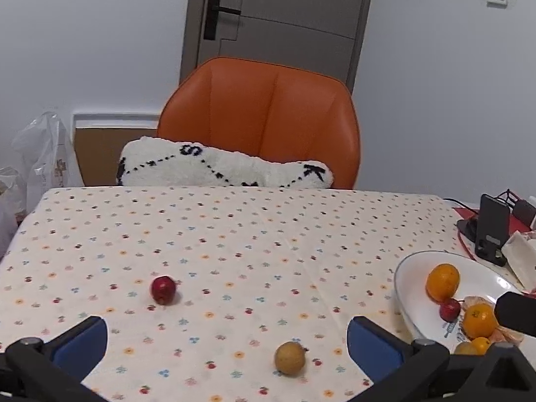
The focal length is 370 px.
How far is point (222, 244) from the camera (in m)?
0.420
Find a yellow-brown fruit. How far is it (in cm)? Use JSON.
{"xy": [289, 358], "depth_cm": 26.7}
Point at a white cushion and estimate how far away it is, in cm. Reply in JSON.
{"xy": [223, 165], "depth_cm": 78.7}
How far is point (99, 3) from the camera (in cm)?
130.0
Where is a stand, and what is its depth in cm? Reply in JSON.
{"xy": [493, 229], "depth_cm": 47.8}
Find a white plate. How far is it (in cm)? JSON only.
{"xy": [412, 283], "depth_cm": 36.1}
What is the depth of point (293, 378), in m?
0.272
